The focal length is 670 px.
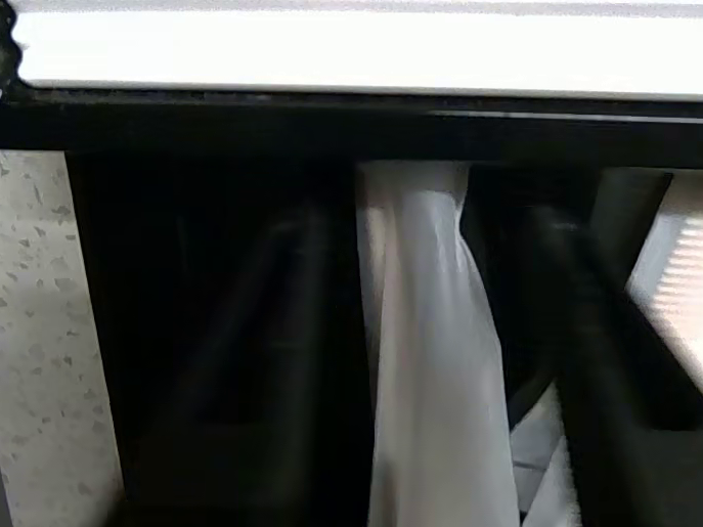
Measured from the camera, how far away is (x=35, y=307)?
0.598ft

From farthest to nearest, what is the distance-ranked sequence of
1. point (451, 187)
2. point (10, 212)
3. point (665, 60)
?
point (10, 212)
point (451, 187)
point (665, 60)

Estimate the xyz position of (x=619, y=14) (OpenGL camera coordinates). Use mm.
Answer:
(33, 31, -81)

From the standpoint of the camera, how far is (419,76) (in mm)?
84

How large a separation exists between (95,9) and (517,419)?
0.128 meters

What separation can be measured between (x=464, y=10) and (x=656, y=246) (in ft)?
0.228

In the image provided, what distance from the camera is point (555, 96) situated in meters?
0.085

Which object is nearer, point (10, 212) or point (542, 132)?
point (542, 132)

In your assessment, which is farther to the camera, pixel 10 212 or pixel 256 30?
pixel 10 212

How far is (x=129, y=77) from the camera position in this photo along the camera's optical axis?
8.7 centimetres

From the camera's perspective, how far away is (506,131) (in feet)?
0.276

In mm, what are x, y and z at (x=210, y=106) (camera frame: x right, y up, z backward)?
(-18, 20, -87)

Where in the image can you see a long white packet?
(431,370)

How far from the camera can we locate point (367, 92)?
8.6 cm

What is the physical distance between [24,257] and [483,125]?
140mm

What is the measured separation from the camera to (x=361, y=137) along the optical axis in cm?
8.6

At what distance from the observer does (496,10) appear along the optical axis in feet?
0.268

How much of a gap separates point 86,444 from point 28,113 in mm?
137
